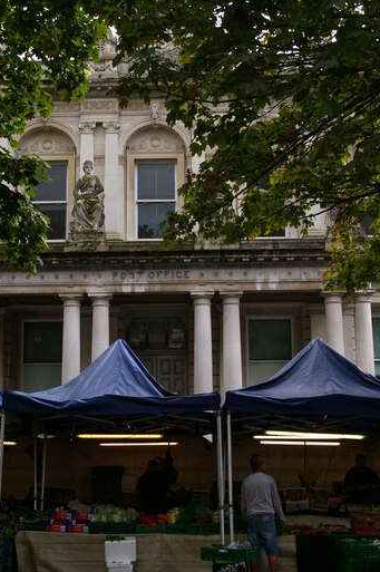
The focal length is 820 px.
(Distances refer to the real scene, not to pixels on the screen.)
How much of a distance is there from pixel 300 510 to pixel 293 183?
19.5 ft

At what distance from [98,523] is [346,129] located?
7059 millimetres

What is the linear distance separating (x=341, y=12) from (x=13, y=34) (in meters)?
6.30

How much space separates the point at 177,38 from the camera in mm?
11371

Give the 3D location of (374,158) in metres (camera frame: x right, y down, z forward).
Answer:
(2.00, -1.37, 8.88)

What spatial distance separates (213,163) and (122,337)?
1339cm

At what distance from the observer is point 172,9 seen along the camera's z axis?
10462 mm

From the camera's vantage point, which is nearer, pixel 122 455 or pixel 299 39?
pixel 299 39

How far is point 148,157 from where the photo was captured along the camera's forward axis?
25.4m

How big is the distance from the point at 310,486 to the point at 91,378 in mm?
5428

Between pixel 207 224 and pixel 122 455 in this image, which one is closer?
pixel 207 224

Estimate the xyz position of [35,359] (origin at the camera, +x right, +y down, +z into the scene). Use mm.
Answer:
(-4805, 2282, 25366)

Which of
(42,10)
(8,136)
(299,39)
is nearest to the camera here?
(299,39)

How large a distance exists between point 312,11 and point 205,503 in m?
8.62

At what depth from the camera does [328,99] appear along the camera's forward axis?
890cm

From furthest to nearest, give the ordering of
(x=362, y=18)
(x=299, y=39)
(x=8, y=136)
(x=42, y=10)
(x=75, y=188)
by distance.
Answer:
(x=75, y=188) → (x=8, y=136) → (x=42, y=10) → (x=299, y=39) → (x=362, y=18)

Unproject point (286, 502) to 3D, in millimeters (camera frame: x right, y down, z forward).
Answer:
(1766, 3940, 15027)

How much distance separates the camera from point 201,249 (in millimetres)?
22924

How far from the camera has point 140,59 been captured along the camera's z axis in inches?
432

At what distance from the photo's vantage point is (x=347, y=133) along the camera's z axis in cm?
999

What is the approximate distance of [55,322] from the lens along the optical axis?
1005 inches

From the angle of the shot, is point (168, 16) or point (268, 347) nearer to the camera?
point (168, 16)

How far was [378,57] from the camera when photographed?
8558 millimetres
